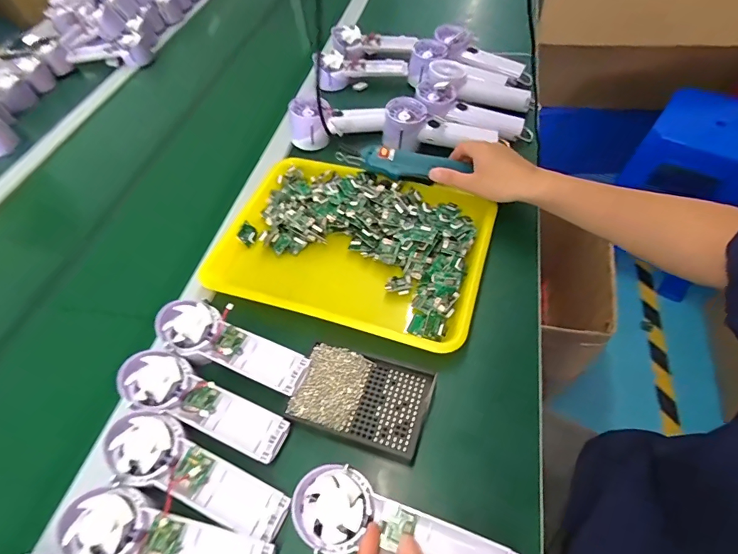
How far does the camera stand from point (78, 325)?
0.976 metres

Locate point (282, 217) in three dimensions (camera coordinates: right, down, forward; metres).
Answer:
(-0.114, -0.078, 0.538)

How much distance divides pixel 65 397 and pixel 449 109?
3.331ft

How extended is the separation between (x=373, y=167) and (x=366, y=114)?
0.154m

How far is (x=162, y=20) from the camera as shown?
0.964 m

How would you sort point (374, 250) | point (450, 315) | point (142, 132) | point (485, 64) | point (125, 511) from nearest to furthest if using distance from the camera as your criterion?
point (125, 511), point (450, 315), point (374, 250), point (485, 64), point (142, 132)

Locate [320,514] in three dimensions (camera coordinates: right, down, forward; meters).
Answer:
(-0.039, 0.189, 0.326)

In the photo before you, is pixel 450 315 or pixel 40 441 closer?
pixel 450 315

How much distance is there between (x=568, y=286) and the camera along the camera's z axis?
931 mm

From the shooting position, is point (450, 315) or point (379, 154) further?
point (379, 154)

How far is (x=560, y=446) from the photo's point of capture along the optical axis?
19.61 inches

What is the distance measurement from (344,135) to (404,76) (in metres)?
0.195

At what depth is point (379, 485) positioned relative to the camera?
38.5cm

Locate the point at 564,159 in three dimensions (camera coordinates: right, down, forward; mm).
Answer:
(723, -435, 1518)

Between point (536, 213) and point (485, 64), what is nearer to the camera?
point (536, 213)

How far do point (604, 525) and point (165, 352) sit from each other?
1.593 ft

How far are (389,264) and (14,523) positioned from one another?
2.981ft

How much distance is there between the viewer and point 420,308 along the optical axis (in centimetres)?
47.6

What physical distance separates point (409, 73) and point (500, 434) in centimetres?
62.6

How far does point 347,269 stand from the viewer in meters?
0.536

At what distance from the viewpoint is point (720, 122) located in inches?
40.32

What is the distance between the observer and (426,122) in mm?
619

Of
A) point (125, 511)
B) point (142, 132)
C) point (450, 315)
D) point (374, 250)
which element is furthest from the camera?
point (142, 132)
